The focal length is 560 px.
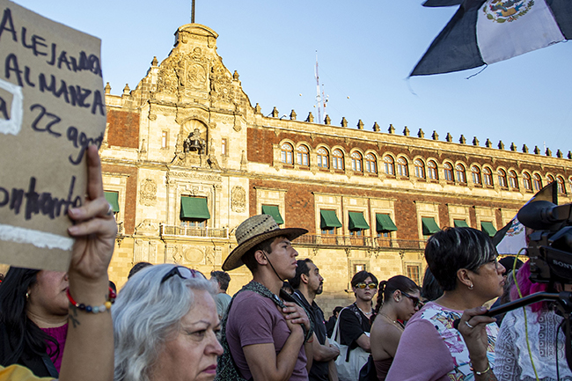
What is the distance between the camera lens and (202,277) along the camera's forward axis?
2.36m

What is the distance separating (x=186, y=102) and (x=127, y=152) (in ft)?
11.4

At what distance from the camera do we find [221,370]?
3.62 meters

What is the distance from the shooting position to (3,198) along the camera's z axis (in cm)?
126

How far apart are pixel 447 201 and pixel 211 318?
30.3m

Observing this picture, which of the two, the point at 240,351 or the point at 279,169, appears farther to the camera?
the point at 279,169

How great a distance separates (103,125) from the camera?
59.4 inches

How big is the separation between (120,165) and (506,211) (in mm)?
21291

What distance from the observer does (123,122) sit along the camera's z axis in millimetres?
23372

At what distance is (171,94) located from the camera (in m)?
24.2

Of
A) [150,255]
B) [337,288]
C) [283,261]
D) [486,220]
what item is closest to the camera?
[283,261]

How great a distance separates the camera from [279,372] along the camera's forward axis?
3.28 meters

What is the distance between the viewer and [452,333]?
3239mm

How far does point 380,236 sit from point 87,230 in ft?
91.7

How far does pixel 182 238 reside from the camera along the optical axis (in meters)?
22.5

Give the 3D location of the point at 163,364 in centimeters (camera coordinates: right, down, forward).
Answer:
(-43, 60, 199)

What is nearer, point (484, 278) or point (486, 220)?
point (484, 278)

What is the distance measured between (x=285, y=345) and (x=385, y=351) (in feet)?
3.94

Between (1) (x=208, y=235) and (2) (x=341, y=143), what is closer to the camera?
(1) (x=208, y=235)

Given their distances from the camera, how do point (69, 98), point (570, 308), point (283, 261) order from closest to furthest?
point (69, 98), point (570, 308), point (283, 261)

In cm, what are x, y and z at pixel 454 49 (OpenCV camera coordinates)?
(165, -141, 574)

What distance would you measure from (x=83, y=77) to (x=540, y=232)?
1935 millimetres

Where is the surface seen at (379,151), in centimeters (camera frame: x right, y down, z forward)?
(478, -209, 3020)
